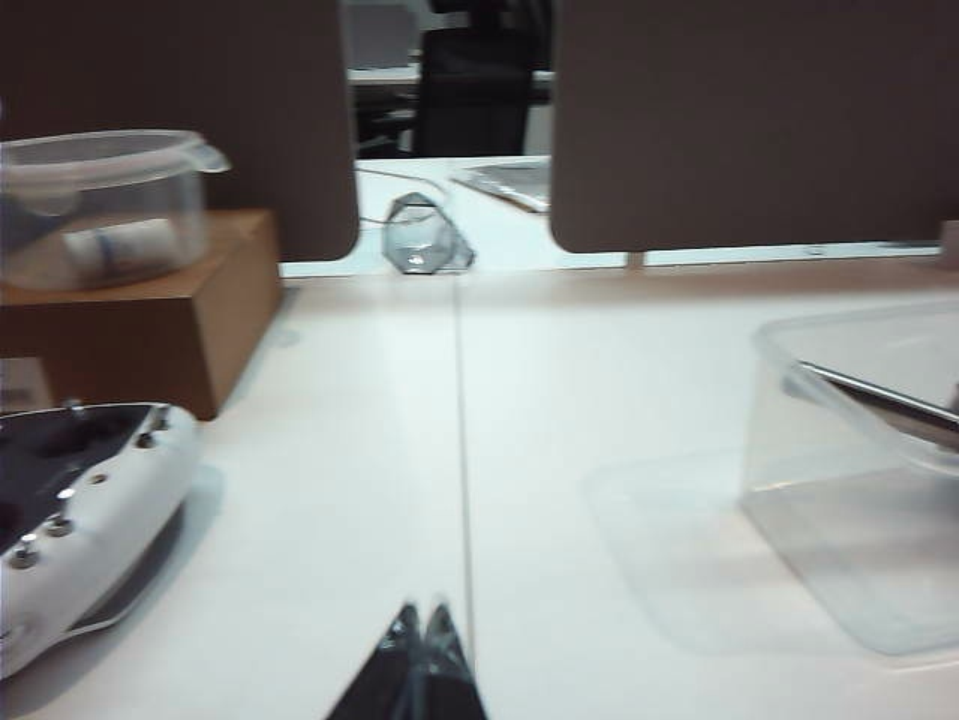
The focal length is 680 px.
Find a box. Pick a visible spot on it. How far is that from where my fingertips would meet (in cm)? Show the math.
Where the fingertips would meet: at (425, 634), depth ≈ 9.5 cm
Box: at (850, 494), depth ≈ 39.6 cm
Forward = object depth − fingertip depth = 39.6 − 9.5 = 30.1 cm
Right of the fingertips ≈ 21.6 cm
Down from the fingertips ≈ 3.9 cm
Total distance = √(forward² + right² + down²) = √(30.1² + 21.6² + 3.9²) = 37.3 cm
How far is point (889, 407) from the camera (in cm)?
33.9
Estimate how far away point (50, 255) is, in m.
0.44
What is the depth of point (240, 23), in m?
0.58
